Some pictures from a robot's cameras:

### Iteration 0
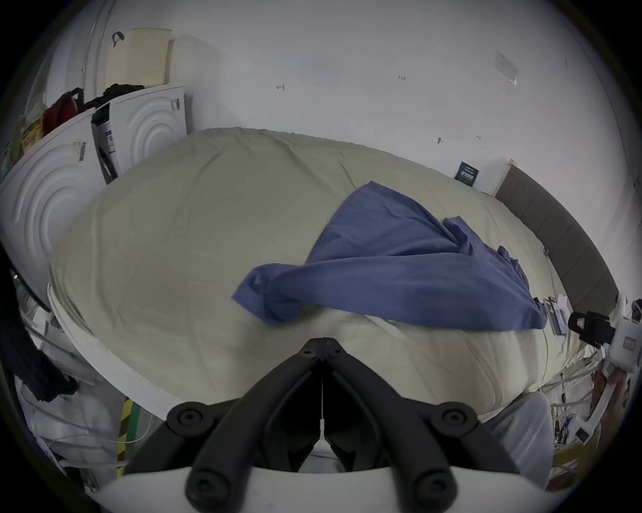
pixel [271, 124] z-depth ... 36.9 inches
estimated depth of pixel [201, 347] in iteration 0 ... 6.7 inches

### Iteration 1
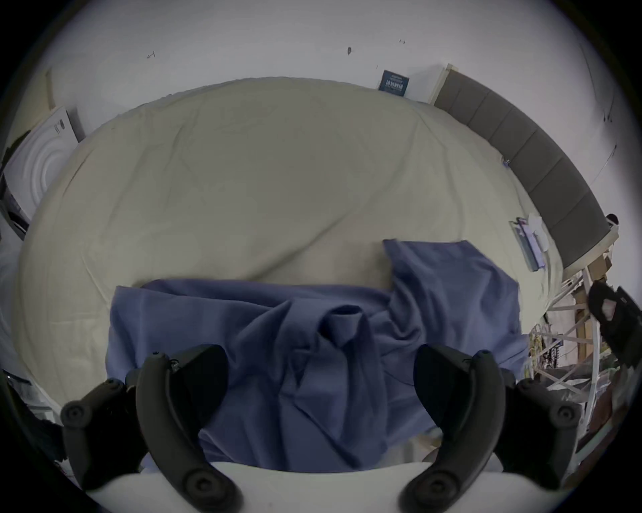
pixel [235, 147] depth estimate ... 9.6 inches
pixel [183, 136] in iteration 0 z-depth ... 32.4 inches
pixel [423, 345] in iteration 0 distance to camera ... 8.5 inches
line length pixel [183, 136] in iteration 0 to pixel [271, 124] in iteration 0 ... 22.8 inches
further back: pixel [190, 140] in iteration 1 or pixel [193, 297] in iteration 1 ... Pixel [190, 140] in iteration 1
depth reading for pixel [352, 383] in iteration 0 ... 2.6 inches
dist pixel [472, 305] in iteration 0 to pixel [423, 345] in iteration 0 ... 5.3 inches
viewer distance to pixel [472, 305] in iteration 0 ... 10.0 inches
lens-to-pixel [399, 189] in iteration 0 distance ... 20.9 inches
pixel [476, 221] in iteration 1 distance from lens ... 10.8 inches
